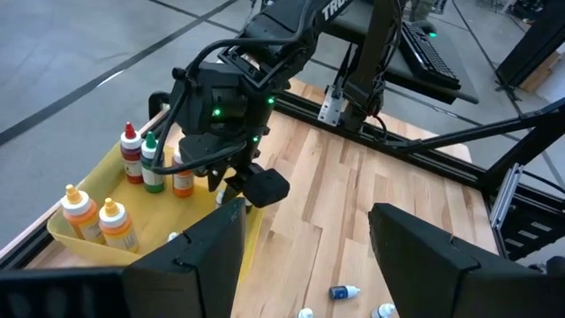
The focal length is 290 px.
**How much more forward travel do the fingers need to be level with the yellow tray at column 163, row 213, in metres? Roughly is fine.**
0.31

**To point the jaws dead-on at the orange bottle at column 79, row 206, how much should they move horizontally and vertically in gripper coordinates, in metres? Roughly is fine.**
0.25 left and 0.11 down

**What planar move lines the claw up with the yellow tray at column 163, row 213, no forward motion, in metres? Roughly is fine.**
0.21 left and 0.18 down

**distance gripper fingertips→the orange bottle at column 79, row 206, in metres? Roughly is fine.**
0.34

